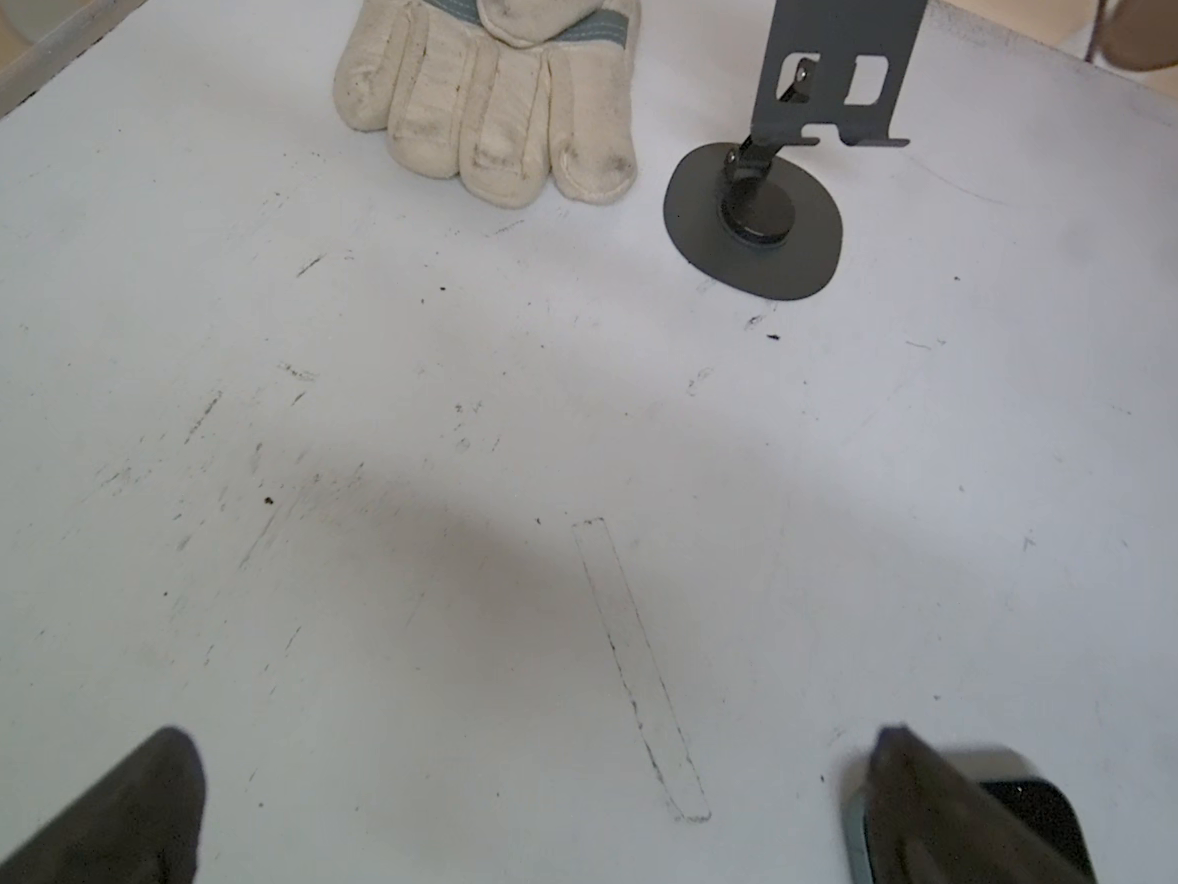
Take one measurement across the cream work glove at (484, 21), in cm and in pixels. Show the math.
True size: about 13.1 cm
Edges: (361, 10), (632, 35)
Size in the image = sqrt((632 - 361)^2 + (35 - 10)^2) = 272 px
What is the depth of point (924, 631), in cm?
23.0
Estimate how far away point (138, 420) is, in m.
0.229
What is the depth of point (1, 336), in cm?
23.6
